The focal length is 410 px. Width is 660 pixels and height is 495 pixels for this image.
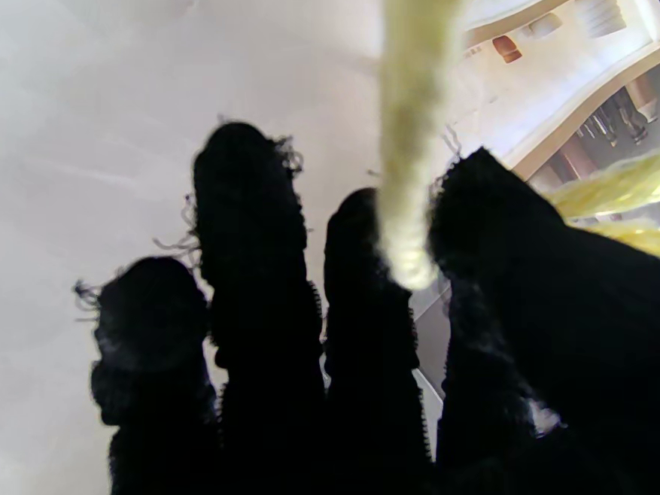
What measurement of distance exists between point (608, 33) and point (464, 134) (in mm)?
398

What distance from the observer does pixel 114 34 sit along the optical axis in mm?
333

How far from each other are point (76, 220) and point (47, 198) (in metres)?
0.023

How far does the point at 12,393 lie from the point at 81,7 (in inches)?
11.57

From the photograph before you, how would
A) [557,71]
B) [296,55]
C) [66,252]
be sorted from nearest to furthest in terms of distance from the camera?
[66,252]
[296,55]
[557,71]

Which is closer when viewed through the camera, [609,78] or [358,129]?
[358,129]

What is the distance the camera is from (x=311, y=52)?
1.318 feet

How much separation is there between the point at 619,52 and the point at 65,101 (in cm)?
78.5

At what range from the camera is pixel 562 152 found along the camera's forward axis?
0.559 m

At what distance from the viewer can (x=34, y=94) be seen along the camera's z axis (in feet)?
0.962

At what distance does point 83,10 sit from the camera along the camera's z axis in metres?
0.328

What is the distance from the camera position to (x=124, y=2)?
34.4cm

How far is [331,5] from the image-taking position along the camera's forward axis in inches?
16.24

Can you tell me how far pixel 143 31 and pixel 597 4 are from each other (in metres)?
0.689

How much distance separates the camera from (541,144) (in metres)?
0.537

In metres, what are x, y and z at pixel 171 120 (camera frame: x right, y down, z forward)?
(-0.129, -0.103, 0.334)

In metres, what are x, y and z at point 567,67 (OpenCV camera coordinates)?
(0.344, -0.262, 0.591)

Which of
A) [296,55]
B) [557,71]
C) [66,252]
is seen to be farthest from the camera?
[557,71]

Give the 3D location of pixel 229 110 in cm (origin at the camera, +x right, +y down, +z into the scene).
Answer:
(-8.9, -12.1, 36.1)

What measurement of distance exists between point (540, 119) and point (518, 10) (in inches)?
6.11

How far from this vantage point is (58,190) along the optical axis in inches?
10.96

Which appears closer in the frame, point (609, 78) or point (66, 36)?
point (66, 36)

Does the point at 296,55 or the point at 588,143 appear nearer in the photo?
the point at 296,55
